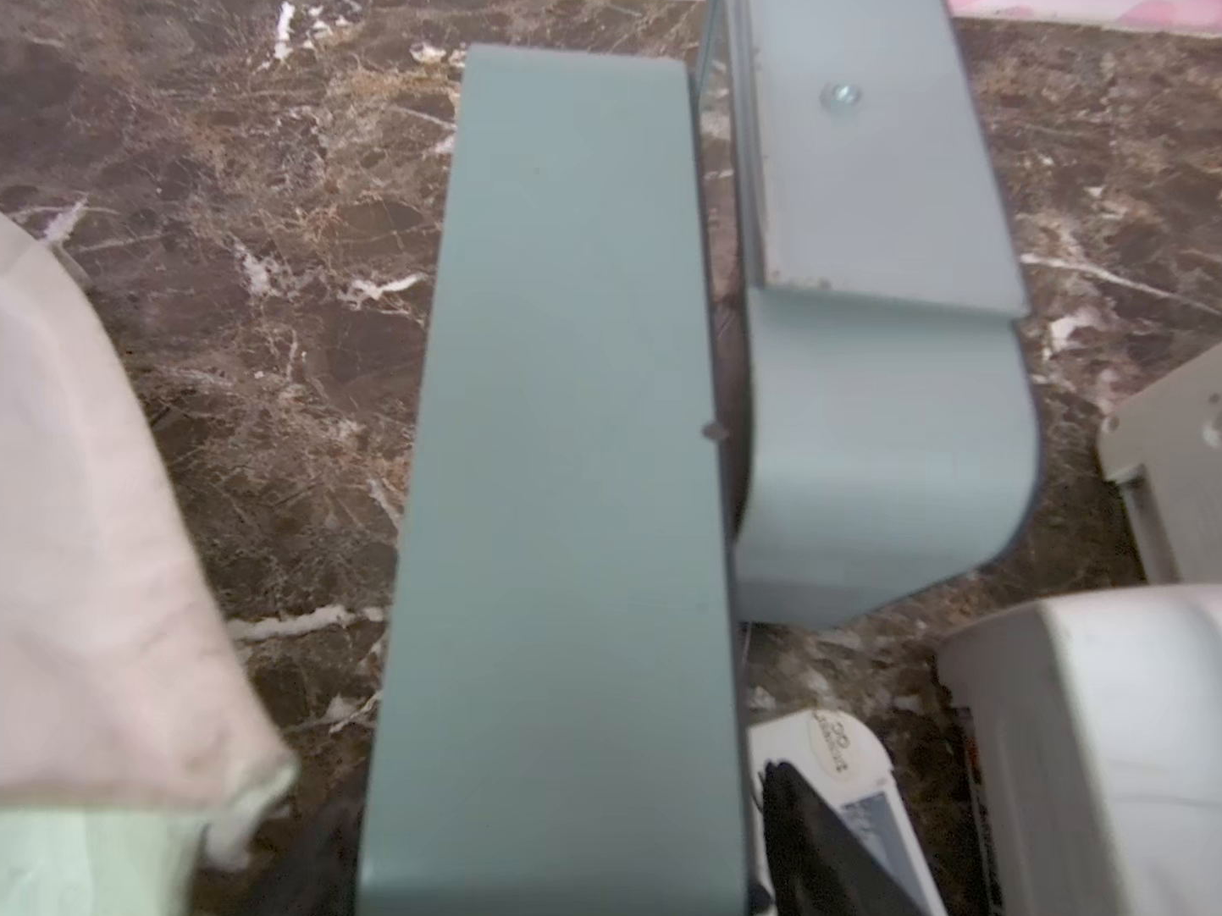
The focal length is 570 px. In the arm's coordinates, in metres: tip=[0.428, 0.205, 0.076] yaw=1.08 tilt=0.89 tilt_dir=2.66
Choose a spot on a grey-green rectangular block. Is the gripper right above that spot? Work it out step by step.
Grey-green rectangular block: at (552, 404)
Going straight down, the gripper lands at: (570, 798)
Error right in the image ≈ -0.003 m
Error up in the image ≈ 0.047 m
Image right, in the arm's axes = (cos(yaw), sin(yaw)) = (cos(1.08), sin(1.08)) = (0.471, 0.882)
Image up, in the arm's axes = (-sin(yaw), cos(yaw)) = (-0.882, 0.471)
Move = error right × image right + error up × image up = -0.003 × (0.471, 0.882) + 0.047 × (-0.882, 0.471) = (-0.043, 0.019) m
Goal = tip + move = (0.428, 0.205) + (-0.043, 0.019) = (0.385, 0.224) m
Length of the move = √((-0.043)² + 0.019²) = 0.047 m
Lined up (within 0.02 m)? 0.047 ≥ 0.02, so no
